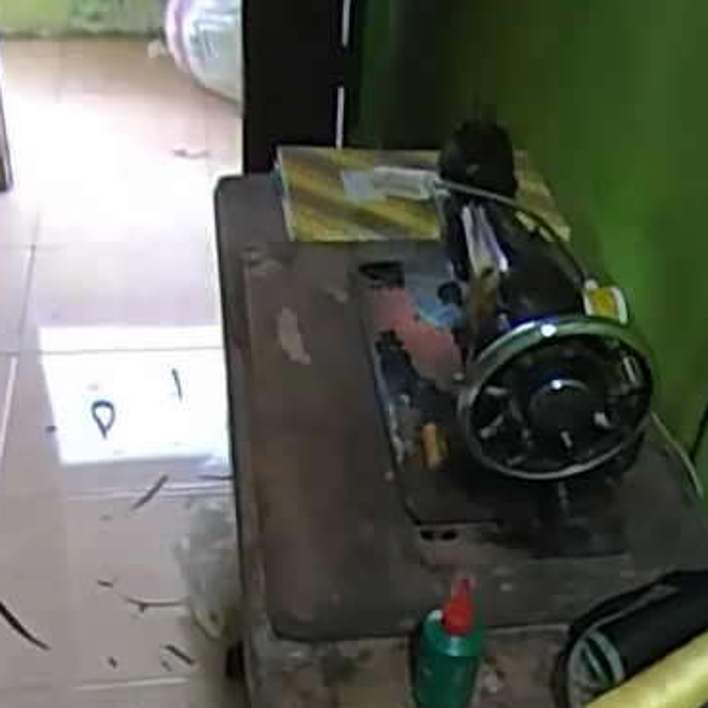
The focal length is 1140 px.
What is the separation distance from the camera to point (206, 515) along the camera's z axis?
5.745 feet

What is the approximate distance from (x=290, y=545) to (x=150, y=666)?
2.892 feet

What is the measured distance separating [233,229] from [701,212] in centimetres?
49.8

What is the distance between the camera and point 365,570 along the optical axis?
0.858m

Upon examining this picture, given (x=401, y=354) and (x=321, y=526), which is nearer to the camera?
(x=321, y=526)

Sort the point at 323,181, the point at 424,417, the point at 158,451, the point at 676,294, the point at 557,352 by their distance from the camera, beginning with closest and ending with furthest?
the point at 557,352 < the point at 424,417 < the point at 676,294 < the point at 323,181 < the point at 158,451

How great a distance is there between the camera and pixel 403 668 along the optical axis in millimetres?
796

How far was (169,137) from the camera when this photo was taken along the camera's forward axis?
280.8cm

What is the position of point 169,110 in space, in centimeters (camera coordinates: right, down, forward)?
(-45.0, -59.5, 283.2)

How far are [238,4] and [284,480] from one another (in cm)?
202.5

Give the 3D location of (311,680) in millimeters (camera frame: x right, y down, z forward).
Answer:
(-30, 229, 791)

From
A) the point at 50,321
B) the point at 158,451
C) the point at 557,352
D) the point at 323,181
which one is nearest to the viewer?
the point at 557,352

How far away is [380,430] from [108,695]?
2.832 feet

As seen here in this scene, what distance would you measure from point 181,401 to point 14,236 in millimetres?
744

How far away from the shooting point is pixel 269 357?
1059 millimetres

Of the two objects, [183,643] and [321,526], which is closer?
[321,526]

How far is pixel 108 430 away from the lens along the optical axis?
209.3 cm

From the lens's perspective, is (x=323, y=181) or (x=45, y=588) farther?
(x=45, y=588)

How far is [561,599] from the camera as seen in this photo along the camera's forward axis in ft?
2.756

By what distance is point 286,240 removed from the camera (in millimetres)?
1199

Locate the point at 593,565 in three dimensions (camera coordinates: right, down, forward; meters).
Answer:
(0.186, 0.164, 0.873)

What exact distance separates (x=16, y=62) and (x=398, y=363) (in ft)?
6.552

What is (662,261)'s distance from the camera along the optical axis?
1.159 m
